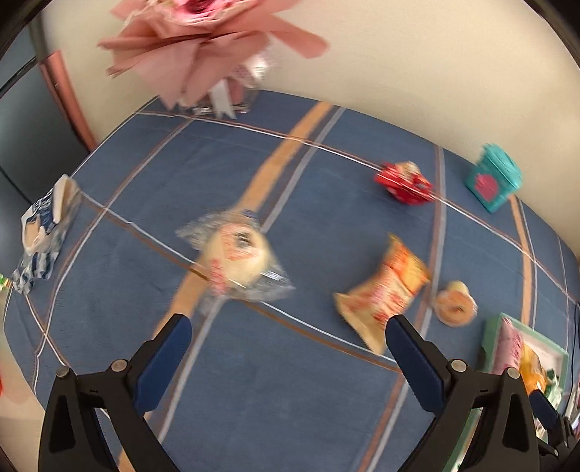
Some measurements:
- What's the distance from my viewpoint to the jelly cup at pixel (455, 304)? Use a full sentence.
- The jelly cup at pixel (455, 304) is at a depth of 7.1in.
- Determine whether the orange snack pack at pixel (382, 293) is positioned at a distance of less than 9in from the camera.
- yes
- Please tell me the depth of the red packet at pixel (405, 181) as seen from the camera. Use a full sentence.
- The range from the camera to the red packet at pixel (405, 181) is 9.4in.
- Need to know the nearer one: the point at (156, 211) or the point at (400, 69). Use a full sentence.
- The nearer to the camera, of the point at (156, 211) and the point at (400, 69), is the point at (156, 211).
